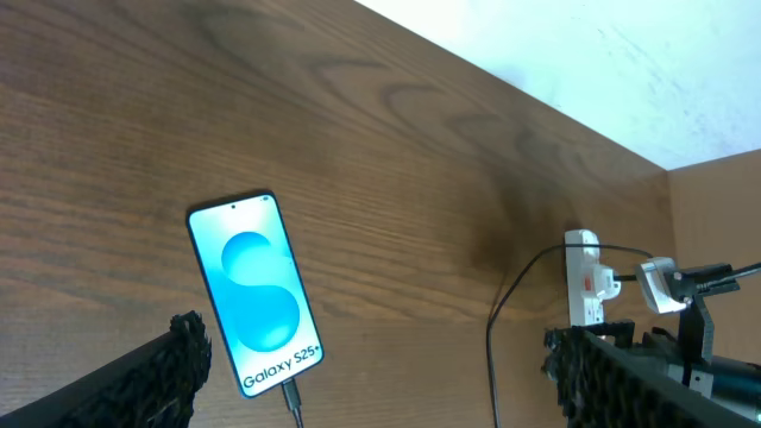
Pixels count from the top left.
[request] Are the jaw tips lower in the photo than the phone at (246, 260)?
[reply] yes
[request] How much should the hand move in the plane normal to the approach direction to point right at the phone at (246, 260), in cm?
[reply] left by 11 cm, down by 10 cm
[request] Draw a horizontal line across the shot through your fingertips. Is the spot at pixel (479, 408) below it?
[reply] yes
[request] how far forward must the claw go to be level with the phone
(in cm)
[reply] 20 cm
